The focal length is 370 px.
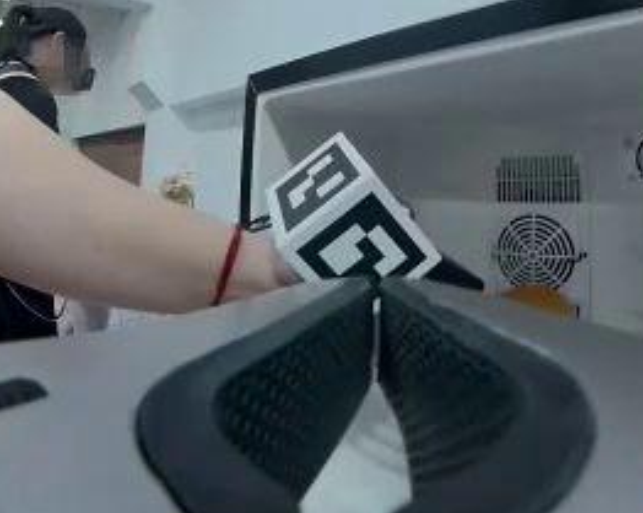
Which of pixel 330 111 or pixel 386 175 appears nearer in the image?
pixel 330 111

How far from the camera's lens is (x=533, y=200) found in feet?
1.157

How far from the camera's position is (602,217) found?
30.5 cm

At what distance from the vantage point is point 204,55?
1892mm

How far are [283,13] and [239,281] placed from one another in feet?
4.944

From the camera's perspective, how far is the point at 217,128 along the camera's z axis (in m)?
1.984

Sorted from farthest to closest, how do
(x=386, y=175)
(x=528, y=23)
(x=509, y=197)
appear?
(x=386, y=175)
(x=509, y=197)
(x=528, y=23)

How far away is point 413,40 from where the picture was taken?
19.3cm

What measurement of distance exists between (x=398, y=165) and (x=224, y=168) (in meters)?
1.666

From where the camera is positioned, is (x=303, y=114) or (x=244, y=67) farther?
(x=244, y=67)

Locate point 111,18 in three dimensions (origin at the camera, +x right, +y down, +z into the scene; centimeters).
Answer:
(-207.6, -202.0, 278.7)

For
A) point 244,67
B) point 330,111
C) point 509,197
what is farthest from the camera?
point 244,67

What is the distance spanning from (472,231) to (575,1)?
30.4cm

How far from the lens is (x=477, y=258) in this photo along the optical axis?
0.412 meters

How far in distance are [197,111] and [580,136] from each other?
7.349ft

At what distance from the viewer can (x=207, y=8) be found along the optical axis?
186.6 centimetres

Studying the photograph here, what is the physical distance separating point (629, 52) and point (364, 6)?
1.133 m

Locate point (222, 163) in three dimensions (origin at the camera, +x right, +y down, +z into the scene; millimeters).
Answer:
(-546, -477, 1972)

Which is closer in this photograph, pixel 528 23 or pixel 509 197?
pixel 528 23

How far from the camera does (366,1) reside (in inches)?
39.48

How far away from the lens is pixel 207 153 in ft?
6.855

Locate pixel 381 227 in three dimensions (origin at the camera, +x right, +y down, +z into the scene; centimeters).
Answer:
(3.1, -1.4, 19.6)

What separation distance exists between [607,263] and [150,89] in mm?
2687
